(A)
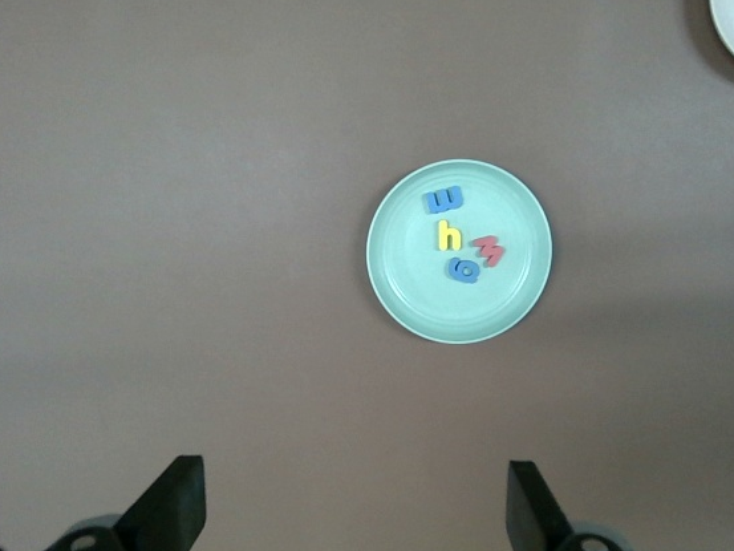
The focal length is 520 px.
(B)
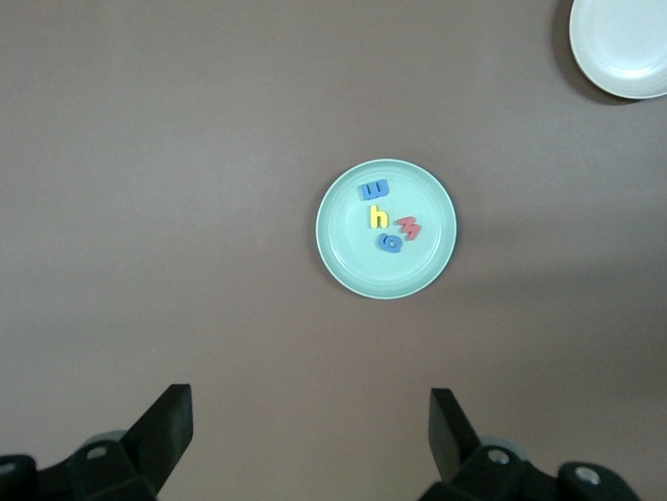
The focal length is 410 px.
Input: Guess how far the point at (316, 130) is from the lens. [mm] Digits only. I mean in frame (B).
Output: 585
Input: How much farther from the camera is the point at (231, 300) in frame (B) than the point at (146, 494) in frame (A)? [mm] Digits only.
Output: 500
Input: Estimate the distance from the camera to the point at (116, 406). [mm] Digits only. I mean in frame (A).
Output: 640
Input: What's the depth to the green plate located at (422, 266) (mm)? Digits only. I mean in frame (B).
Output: 597
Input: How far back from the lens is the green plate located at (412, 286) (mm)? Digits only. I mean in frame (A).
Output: 582
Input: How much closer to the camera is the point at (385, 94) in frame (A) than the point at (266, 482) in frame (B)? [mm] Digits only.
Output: 104
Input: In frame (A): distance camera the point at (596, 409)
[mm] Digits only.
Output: 589
